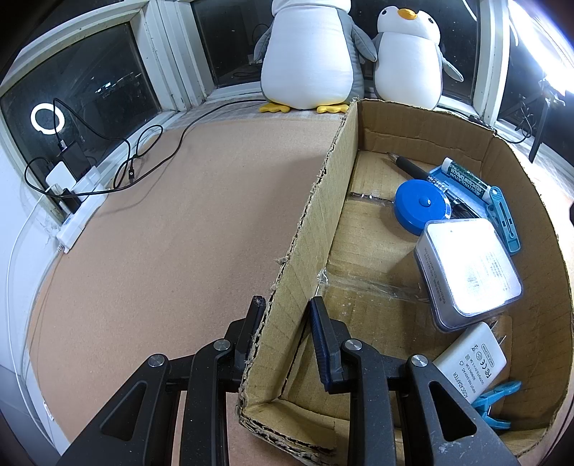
**Question:** What's the z-distance of pixel [207, 364] from the camera? Tell me briefly.
**Answer:** 6.6 centimetres or so.

**Question:** What's the z-distance of the glue stick at pixel [466, 179] from the camera? Tell me briefly.
**Answer:** 15.2 centimetres or so.

**Question:** What's the z-distance of the pen at pixel [412, 169] from the camera? Tell me briefly.
**Answer:** 17.8 centimetres or so.

**Question:** What's the z-distance of the blue round tape measure at pixel [421, 206] from the camera? Tell me briefly.
**Answer:** 14.6 centimetres or so.

**Question:** What's the z-distance of the cardboard box at pixel [322, 215] from the camera? Tell me briefly.
**Answer:** 12.1 centimetres or so.

**Question:** What's the z-distance of pixel [396, 142] from the camera? Tell me briefly.
**Answer:** 19.9 centimetres or so.

